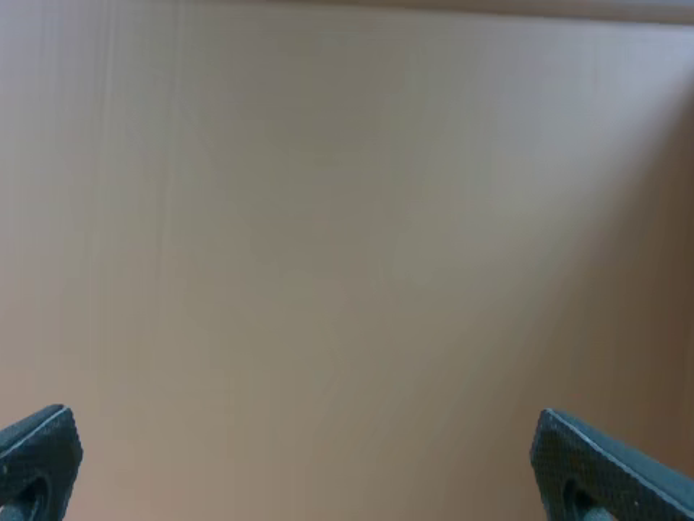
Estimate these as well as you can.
Depth reading at point [96, 96]? No need to be exact.
About 577 millimeters from the camera.

Depth estimate for point [164, 322], please. No need to be exact.
600 millimeters, roughly.

What's the distance from my viewpoint to point [185, 471]? No need to be exact.
That's 613 millimeters.

